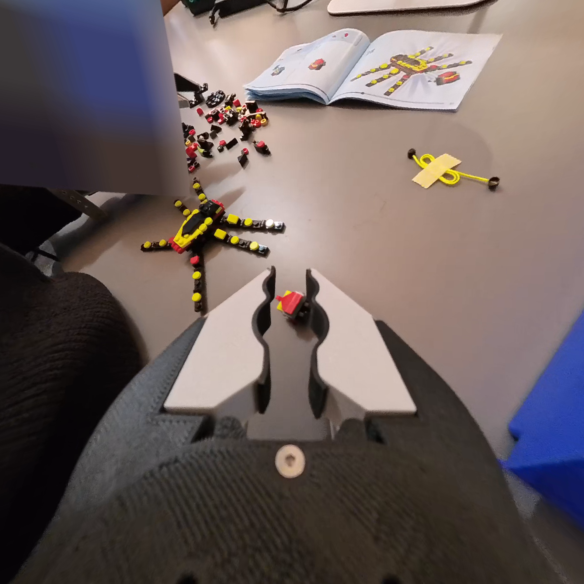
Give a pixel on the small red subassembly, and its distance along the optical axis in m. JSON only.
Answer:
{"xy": [292, 306], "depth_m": 0.174}

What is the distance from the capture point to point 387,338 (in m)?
0.085

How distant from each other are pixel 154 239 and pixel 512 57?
39.0cm

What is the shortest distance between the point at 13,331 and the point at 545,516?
33.3 centimetres

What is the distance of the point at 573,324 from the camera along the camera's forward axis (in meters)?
0.132

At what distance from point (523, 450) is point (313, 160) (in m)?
0.258

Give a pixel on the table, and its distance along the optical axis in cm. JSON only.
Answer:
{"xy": [411, 252], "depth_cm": 17.8}

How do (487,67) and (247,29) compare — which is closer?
(487,67)

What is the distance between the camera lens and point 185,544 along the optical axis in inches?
1.57

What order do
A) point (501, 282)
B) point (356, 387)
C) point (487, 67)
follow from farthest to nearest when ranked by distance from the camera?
point (487, 67), point (501, 282), point (356, 387)

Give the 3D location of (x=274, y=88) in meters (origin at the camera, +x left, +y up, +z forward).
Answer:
(0.022, 0.246, 0.297)

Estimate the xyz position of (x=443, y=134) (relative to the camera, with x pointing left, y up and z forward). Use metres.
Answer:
(-0.129, 0.134, 0.209)

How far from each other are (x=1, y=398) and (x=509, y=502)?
0.244 metres

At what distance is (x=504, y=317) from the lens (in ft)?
0.473

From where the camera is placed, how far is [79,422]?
6.85 inches

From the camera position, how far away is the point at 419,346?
0.153 meters

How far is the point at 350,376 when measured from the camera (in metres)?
0.072

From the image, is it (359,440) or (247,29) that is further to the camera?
(247,29)

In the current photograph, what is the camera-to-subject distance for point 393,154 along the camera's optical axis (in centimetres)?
21.9
